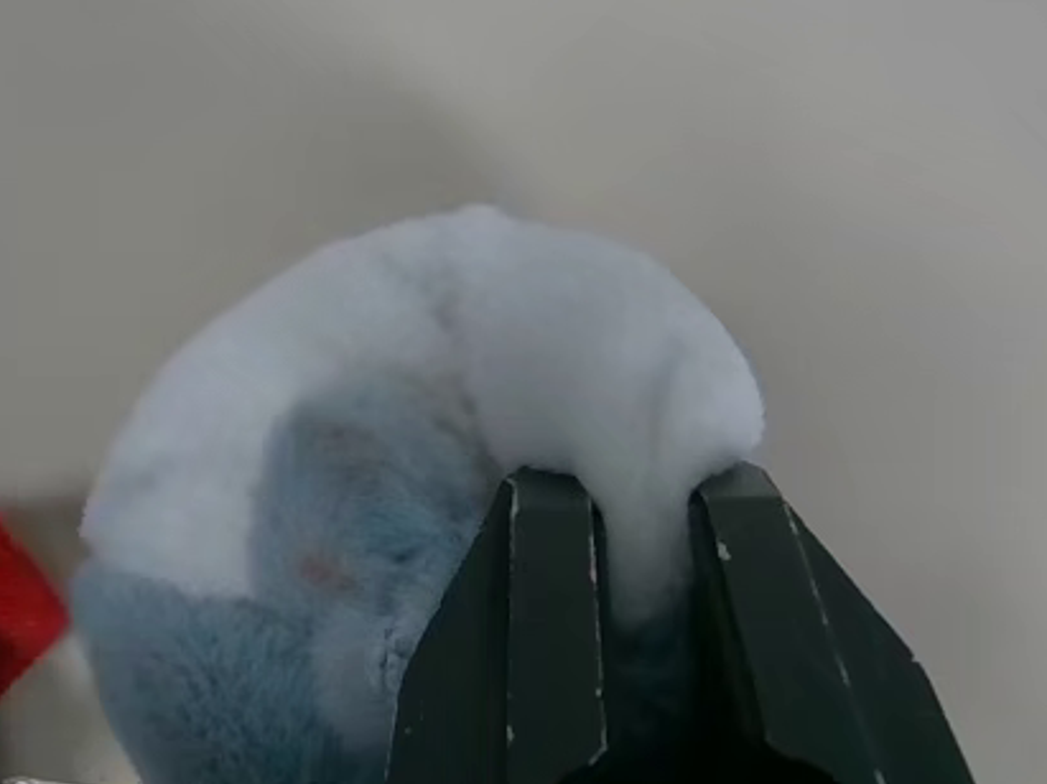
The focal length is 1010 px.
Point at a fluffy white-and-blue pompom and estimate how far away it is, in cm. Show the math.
Location: (416, 502)
Edge pixels: (113, 727), (725, 328)
Size in the image = √((725 - 113)² + (727 - 328)²) = 731 px
Actual size ≈ 6.4 cm
Distance from the camera = focal length · actual size / size in the image = 1010 · 6.4 / 731 = 8.8 cm
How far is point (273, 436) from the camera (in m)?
0.091
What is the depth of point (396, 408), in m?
0.091
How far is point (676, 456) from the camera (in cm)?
7.9
